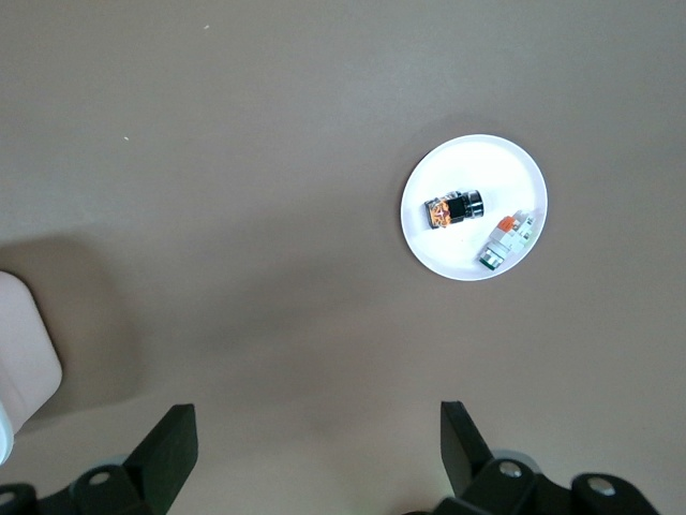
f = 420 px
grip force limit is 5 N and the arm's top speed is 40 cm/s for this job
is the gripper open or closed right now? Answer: it's open
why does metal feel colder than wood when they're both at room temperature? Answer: metal conducts heat away from your skin faster than wood does.
What is the direct line distance between the point at (451, 207) and the spot at pixel (234, 234)? Answer: Around 11.1 inches.
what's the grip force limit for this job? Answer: the grip force limit is 5 N.
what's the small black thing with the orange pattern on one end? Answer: looks like a toy vehicle
Estimate the camera's range to the point at (451, 207). Answer: Around 20.3 inches.
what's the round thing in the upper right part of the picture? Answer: a white plate
